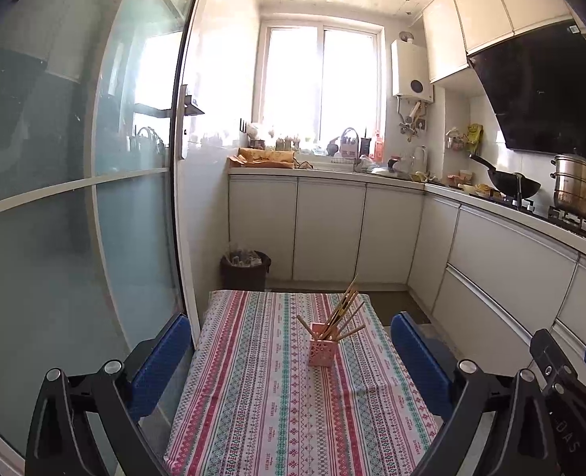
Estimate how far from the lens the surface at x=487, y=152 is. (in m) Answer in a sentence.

Measured from the camera, the surface at x=487, y=152 is 1.290 m away.

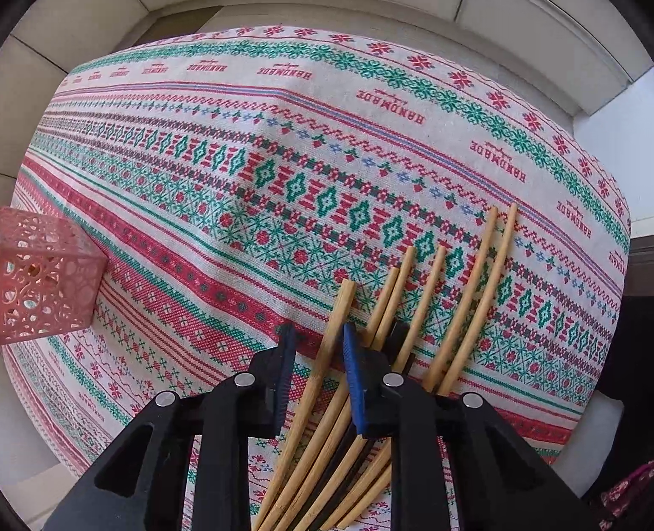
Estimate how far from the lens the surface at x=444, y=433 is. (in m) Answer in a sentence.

Measured from the camera, the surface at x=444, y=433 is 0.061 m away.

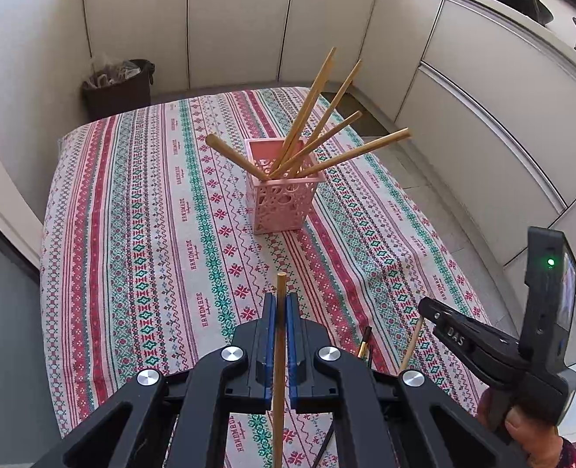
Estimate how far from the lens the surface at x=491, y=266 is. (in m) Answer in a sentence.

Measured from the camera, the surface at x=491, y=266 is 0.728 m away.

